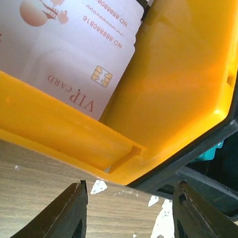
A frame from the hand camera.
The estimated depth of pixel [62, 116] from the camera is 3 in.
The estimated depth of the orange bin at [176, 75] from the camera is 4 in.
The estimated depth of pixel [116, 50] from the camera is 5 in.
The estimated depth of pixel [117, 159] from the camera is 4 in.
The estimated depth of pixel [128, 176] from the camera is 4 in.
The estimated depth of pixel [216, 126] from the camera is 4 in.
